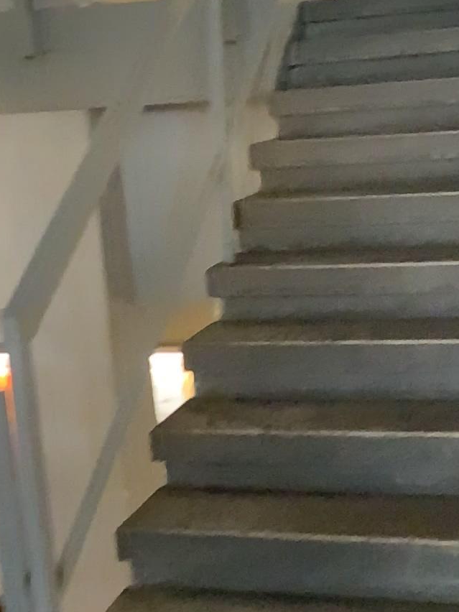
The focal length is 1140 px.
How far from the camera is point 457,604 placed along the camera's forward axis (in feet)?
8.02

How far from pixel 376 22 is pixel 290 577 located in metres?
2.47

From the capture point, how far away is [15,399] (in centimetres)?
219

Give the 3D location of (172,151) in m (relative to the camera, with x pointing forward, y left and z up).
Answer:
(4.45, 0.22, 0.59)

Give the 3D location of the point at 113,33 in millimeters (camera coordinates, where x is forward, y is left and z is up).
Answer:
(4421, 441, 1028)

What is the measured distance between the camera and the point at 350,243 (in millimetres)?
3537

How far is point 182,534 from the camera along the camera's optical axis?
2.73 metres

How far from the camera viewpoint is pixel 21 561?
7.55ft

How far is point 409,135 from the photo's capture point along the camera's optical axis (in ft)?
12.5

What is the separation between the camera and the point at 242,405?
3.07 meters

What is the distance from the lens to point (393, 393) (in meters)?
2.94

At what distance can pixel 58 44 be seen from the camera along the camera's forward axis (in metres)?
4.45

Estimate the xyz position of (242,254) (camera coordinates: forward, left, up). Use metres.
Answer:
(3.64, -0.04, 0.16)
